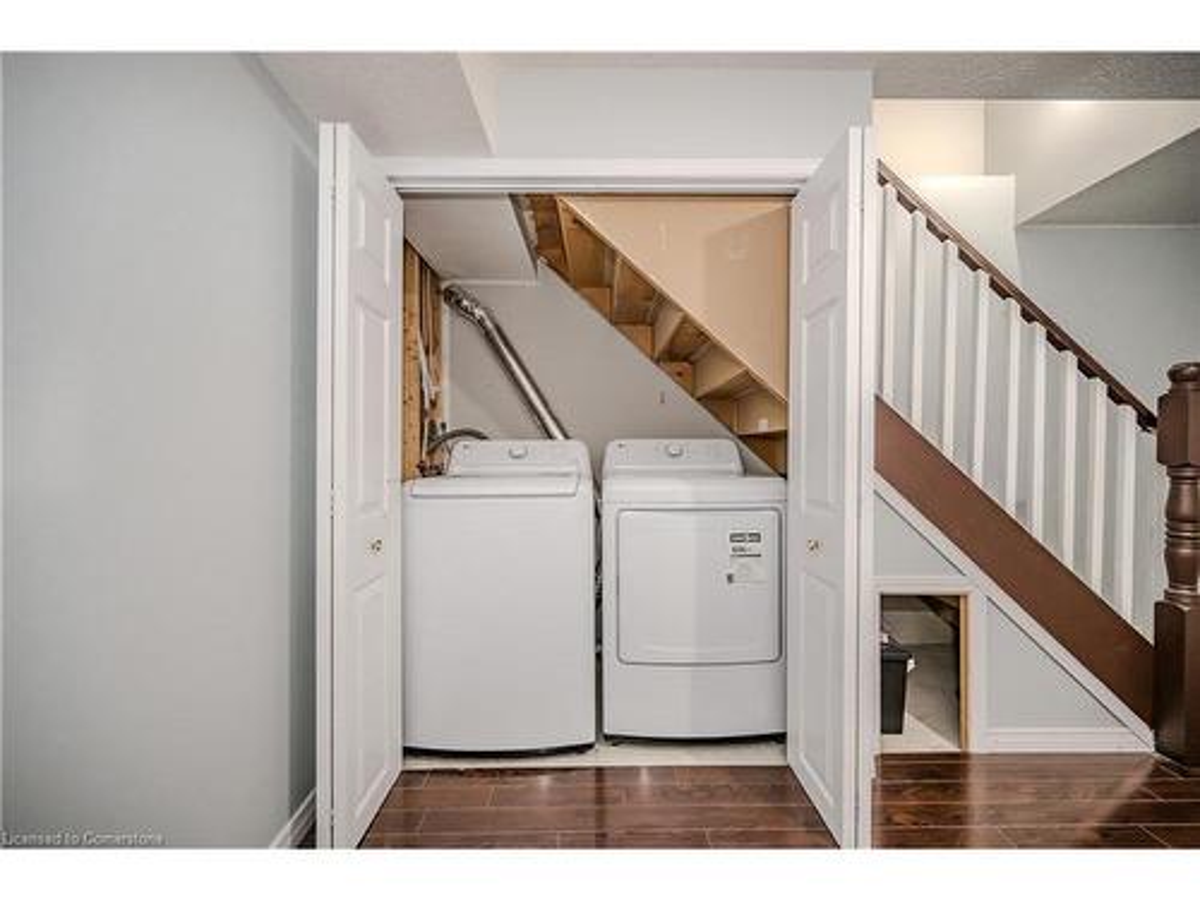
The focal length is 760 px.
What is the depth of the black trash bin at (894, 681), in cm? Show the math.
Endpoints: (897, 642), (895, 734)
True size ≈ 32.5 cm
Apparent size = √((897 − 895)² + (734 − 642)²) = 92 px
Depth = focal length × true size ÷ apparent size = 760 × 32.5 ÷ 92 = 268.5 cm
